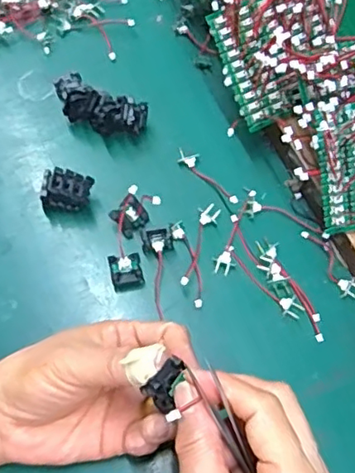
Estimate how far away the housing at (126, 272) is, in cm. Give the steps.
Edges: (114, 255), (121, 292)
Real size ~ 2.5 cm
Size in the image = sqrt((121 - 114)**2 + (292 - 255)**2) = 38 px
Focal length ~ 570 px
Distance = focal length * real size / size in the image = 570 * 2.5 / 38 = 37.5 cm
